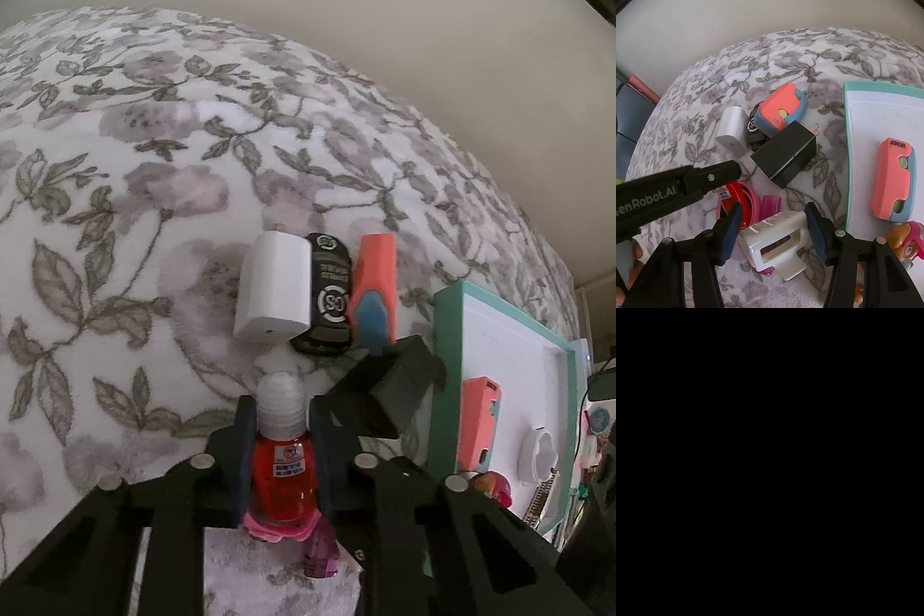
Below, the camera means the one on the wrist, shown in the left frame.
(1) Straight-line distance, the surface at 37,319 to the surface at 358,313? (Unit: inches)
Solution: Roughly 6.5 inches
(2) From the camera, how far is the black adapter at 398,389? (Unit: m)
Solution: Roughly 0.134 meters
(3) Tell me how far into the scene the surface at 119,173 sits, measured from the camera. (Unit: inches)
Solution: Roughly 5.9 inches
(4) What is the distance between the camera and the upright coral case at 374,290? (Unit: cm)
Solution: Roughly 14.1 centimeters
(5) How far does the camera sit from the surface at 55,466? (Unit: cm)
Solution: Roughly 9.0 centimeters
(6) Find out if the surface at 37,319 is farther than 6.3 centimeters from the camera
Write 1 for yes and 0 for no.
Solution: 1
